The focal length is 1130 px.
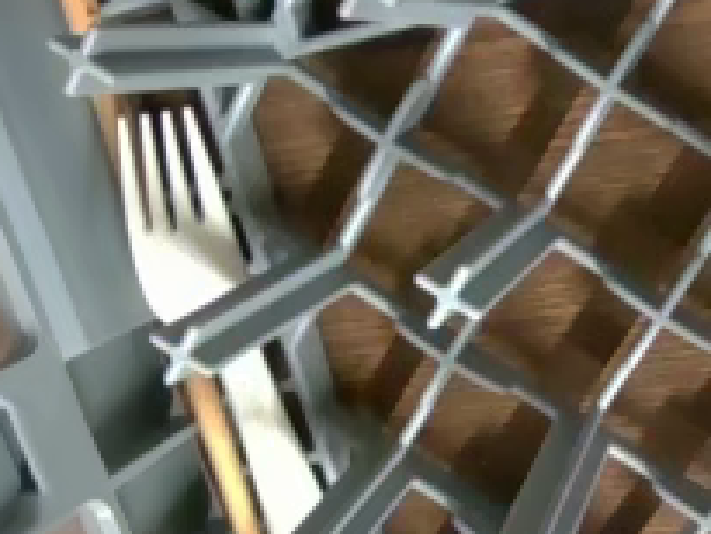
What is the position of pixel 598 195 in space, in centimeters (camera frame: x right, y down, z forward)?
(6.0, -1.8, 27.7)

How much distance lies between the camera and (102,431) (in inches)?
10.89

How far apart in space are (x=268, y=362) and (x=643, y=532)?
0.11 m

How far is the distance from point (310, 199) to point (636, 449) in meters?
0.10

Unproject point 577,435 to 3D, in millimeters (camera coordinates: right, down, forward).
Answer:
(53, 40, 262)

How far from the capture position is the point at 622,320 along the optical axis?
282 millimetres

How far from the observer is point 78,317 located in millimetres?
273

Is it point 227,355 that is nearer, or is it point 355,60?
point 227,355

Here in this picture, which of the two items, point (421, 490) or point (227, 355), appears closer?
point (227, 355)

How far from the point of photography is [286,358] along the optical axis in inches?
11.75

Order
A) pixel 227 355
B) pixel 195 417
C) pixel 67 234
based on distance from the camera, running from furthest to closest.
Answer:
pixel 195 417
pixel 67 234
pixel 227 355

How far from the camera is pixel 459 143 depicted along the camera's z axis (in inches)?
11.23

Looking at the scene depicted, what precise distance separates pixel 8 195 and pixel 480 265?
11.1cm

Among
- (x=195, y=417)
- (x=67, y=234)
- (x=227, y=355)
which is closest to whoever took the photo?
(x=227, y=355)

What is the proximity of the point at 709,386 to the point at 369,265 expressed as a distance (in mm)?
93

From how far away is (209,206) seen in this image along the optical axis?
0.858ft

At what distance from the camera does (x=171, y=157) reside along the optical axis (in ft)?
0.86

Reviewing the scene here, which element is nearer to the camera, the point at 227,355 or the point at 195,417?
the point at 227,355

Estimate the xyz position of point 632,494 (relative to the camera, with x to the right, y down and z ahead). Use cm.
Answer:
(7.4, 6.0, 29.0)

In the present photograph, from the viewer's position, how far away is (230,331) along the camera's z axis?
0.23 meters

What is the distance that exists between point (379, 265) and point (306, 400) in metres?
0.04

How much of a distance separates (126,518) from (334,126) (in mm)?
107

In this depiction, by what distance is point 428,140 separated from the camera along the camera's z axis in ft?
0.94
